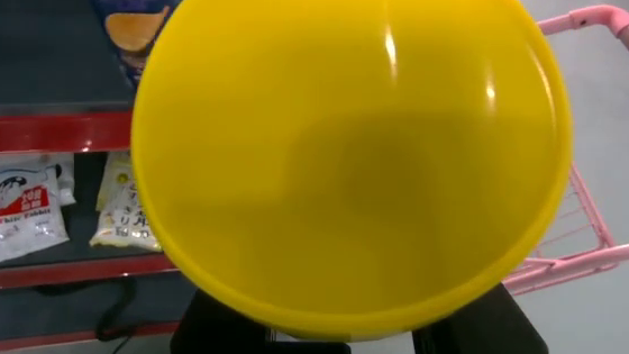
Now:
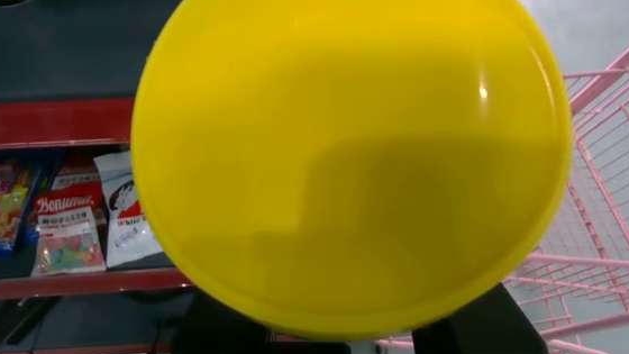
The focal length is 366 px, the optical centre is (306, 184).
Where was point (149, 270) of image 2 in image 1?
[32, 266]
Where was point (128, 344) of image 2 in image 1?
[34, 336]
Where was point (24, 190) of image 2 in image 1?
out of view
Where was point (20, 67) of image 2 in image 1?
out of view
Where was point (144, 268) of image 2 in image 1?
[26, 264]
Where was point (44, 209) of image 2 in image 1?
out of view
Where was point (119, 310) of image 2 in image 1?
[25, 303]
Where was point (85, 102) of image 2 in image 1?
out of view
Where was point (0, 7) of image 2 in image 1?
out of view
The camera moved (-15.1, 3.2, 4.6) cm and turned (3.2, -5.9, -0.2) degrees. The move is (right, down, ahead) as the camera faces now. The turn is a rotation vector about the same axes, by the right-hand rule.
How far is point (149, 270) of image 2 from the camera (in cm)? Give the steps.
In image 1: (32, 266)
Lens distortion: small
Without the rotation = (32, 266) rotated by (-3.2, 5.9, 0.2) degrees = (83, 281)
Parallax in x = 83 - 149 = -66 px
Pixels from centre = 83 - 306 = -223 px
Depth = (focal length * move right - pixels from centre * move ahead) / parallax = (366 * (-15.1) - (-223) * 4.6) / (-66) = (-5526.6 - (-1025.8)) / (-66) = -4500.8 / (-66) = 68.2 cm
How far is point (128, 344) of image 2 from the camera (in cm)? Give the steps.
In image 1: (34, 336)
Lens distortion: small
Without the rotation = (34, 336) rotated by (-3.2, 5.9, 0.2) degrees = (82, 348)
Parallax in x = 82 - 128 = -46 px
Pixels from centre = 82 - 306 = -224 px
Depth = (focal length * move right - pixels from centre * move ahead) / parallax = (366 * (-15.1) - (-224) * 4.6) / (-46) = (-5526.6 - (-1030.4)) / (-46) = -4496.2 / (-46) = 97.7 cm
